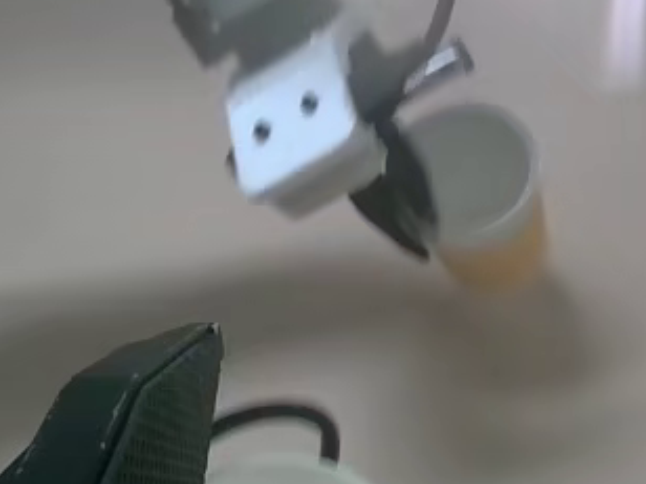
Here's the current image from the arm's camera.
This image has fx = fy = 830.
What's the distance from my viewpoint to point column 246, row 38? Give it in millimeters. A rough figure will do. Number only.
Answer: 317
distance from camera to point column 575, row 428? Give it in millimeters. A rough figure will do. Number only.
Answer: 380
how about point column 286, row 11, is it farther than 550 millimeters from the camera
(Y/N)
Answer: N
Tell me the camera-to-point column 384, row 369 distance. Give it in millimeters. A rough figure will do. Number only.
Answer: 396
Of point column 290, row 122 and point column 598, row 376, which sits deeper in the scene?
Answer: point column 598, row 376
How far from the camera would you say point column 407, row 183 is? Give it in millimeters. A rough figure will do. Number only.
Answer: 342
